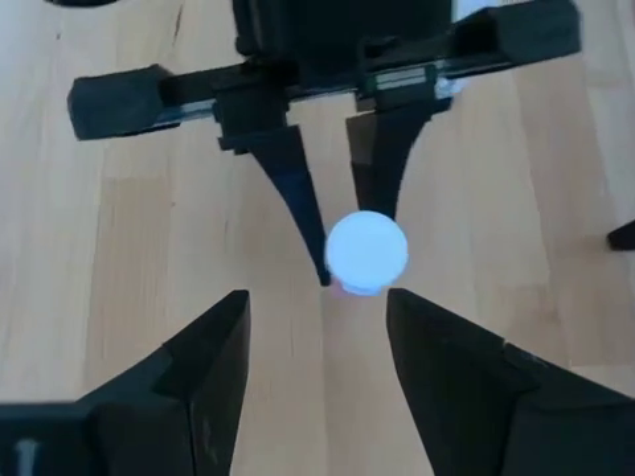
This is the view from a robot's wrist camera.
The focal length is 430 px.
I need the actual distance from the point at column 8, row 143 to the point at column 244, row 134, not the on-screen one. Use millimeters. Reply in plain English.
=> I'd say 226 mm.
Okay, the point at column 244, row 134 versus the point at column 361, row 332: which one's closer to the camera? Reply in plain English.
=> Pretty sure it's the point at column 244, row 134.
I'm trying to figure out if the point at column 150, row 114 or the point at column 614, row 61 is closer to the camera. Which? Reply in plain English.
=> Looks like the point at column 150, row 114.
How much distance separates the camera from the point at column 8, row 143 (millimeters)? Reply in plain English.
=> 274 mm from the camera.
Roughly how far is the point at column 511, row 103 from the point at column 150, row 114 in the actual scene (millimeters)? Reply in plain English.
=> roughly 251 mm
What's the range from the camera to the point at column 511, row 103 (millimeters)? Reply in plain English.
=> I'd say 298 mm.
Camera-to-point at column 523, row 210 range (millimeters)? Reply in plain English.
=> 278 mm or so.
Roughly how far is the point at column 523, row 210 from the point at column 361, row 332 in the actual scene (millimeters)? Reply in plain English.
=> Somewhere around 129 mm.
